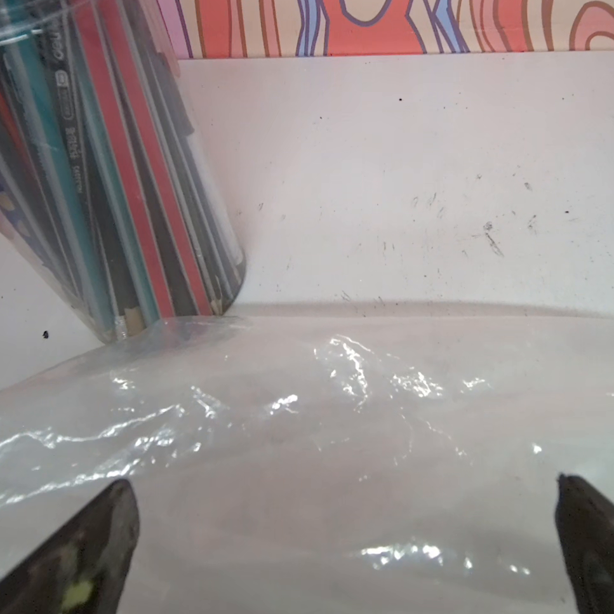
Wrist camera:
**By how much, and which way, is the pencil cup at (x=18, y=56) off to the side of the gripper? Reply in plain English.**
Roughly 8.4 centimeters to the left.

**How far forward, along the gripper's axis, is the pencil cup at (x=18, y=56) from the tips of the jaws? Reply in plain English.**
Around 5.8 centimeters to go.

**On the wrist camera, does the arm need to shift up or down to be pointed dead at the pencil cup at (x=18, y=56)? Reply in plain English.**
Move the hand up.

